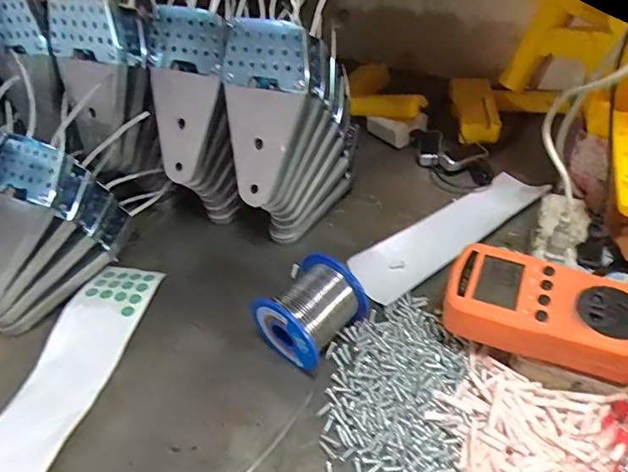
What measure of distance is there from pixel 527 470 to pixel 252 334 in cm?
21.8

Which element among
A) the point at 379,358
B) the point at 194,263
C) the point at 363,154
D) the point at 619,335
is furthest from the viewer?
the point at 363,154

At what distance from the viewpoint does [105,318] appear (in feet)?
1.279

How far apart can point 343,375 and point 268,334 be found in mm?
62

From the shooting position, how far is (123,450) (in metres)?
0.319

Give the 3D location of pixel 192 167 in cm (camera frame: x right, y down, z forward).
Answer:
(-10.5, -5.9, 41.2)

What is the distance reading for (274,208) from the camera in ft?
1.325

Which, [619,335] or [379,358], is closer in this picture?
[619,335]

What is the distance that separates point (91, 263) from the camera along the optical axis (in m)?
0.415

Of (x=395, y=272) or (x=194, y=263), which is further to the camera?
(x=194, y=263)

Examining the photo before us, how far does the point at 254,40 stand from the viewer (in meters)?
0.355

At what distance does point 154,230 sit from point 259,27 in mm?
228

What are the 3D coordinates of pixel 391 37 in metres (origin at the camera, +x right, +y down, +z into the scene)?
(0.104, -0.265, 0.631)

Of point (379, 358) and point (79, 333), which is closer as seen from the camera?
point (379, 358)

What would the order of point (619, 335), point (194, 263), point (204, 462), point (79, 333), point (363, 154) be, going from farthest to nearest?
1. point (363, 154)
2. point (194, 263)
3. point (79, 333)
4. point (204, 462)
5. point (619, 335)

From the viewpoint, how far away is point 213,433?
1.063ft

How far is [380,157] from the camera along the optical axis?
545 millimetres

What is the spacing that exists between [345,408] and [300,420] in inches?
1.29

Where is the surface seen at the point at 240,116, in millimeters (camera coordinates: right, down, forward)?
(-58, -94, 372)

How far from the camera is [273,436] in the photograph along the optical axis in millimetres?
318

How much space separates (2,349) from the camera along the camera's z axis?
15.07 inches

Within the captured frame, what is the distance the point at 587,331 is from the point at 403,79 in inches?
17.30

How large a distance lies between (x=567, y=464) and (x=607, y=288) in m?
0.115
